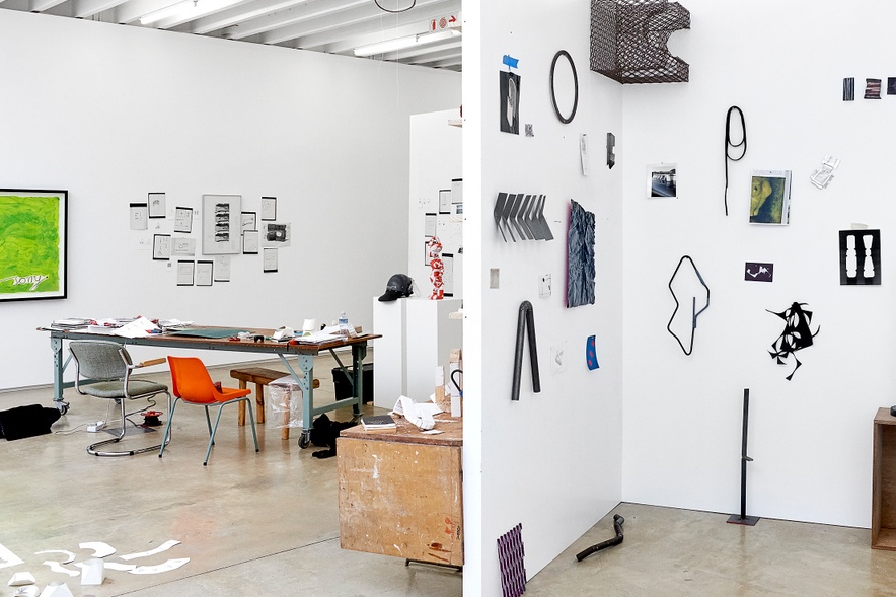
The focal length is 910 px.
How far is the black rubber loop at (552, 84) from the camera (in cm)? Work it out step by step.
Edges: (561, 49), (566, 124)
Real span ≈ 39.3 cm
Apparent span = √((566 - 561)² + (124 - 49)²) = 75 px
Distance from the camera = focal length · real span / apparent span = 910 · 39.3 / 75 = 476.8 cm
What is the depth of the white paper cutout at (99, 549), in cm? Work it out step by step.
Edges: (79, 548), (115, 551)
Real span ≈ 18.7 cm
Apparent span = √((115 - 79)² + (551 - 548)²) = 36 px
Distance from the camera = focal length · real span / apparent span = 910 · 18.7 / 36 = 472.7 cm
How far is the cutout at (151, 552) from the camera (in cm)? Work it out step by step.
Edges: (122, 559), (179, 541)
Real span ≈ 31.2 cm
Apparent span = √((179 - 122)² + (559 - 541)²) = 60 px
Distance from the camera = focal length · real span / apparent span = 910 · 31.2 / 60 = 473.2 cm
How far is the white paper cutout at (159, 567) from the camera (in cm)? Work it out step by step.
Edges: (130, 572), (188, 562)
Real span ≈ 28.9 cm
Apparent span = √((188 - 130)² + (572 - 562)²) = 59 px
Distance from the camera = focal length · real span / apparent span = 910 · 28.9 / 59 = 445.7 cm
